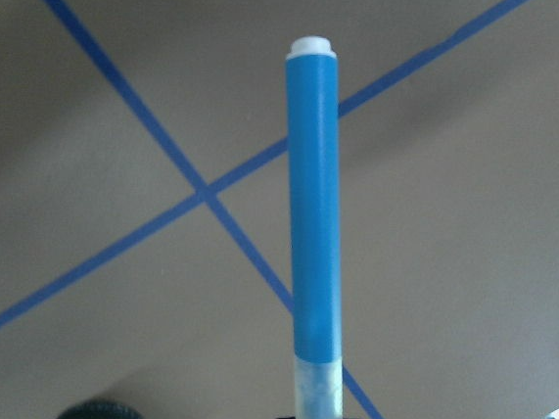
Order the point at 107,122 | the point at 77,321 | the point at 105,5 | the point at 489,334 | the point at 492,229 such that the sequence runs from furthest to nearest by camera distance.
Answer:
1. the point at 489,334
2. the point at 492,229
3. the point at 77,321
4. the point at 107,122
5. the point at 105,5

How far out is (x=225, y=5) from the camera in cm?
29.9

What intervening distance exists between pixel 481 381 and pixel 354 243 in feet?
0.671

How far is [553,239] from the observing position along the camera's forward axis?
398mm

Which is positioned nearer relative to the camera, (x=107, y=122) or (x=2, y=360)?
(x=107, y=122)

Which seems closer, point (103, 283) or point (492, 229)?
point (103, 283)

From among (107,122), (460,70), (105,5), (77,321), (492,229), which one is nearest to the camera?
(105,5)

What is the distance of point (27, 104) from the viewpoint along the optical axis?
30.0 centimetres

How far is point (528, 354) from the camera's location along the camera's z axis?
438 millimetres

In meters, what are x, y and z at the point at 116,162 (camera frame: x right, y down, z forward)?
(-0.116, -0.033, 0.321)

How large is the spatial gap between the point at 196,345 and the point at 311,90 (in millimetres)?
304

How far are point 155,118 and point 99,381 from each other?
22.6 centimetres

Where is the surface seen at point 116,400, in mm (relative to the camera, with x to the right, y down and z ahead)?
(-139, 163, 388)

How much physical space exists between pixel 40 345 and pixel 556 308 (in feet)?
1.491

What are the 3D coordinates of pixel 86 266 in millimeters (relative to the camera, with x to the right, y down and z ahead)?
(-146, 43, 343)

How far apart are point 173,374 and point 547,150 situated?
0.363 meters

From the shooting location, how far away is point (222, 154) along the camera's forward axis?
0.330 metres

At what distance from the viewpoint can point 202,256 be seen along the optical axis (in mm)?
354

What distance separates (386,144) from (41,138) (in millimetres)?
248

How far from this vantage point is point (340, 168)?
1.136 feet

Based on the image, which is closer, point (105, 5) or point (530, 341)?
point (105, 5)

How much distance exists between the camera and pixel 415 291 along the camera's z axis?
0.394 meters

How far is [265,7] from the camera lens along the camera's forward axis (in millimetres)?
303
